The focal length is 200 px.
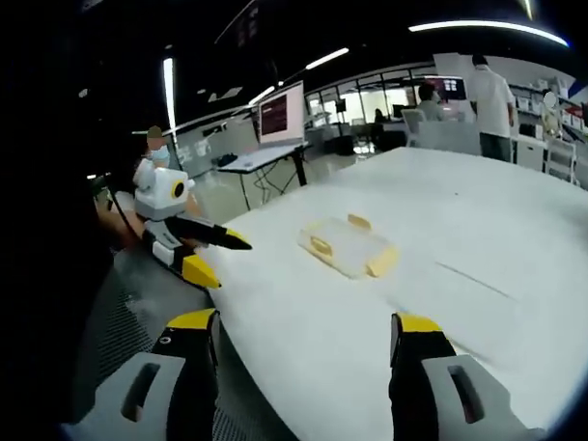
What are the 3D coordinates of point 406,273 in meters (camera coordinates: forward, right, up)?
(0.265, 0.166, -0.079)

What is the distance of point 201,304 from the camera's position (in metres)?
0.317

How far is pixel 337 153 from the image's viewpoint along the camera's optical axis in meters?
4.899

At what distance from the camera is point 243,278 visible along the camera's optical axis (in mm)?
359

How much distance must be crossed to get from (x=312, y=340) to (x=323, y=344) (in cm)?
1.7

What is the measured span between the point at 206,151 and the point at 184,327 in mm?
5357

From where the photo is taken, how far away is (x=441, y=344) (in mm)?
57

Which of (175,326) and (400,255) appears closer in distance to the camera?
(175,326)

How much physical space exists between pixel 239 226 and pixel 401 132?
4463 millimetres

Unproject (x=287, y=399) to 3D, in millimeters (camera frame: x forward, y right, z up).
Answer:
(152, -8, -184)

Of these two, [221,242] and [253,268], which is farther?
[253,268]

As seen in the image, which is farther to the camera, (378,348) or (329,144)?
(329,144)

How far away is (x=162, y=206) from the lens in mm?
235

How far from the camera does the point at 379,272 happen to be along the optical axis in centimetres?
28.2

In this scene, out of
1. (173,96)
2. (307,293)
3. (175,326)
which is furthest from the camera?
(173,96)

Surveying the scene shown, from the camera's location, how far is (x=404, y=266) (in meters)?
0.278

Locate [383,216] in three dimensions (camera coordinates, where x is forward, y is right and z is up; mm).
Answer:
(424, 199, 9)

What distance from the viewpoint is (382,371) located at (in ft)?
0.504

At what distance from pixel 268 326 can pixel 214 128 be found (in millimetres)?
5425

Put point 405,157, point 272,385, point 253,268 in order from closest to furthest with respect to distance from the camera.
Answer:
1. point 272,385
2. point 253,268
3. point 405,157

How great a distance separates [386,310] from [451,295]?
0.096 meters

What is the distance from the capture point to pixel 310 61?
3.999m

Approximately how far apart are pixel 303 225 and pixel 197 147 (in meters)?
5.153
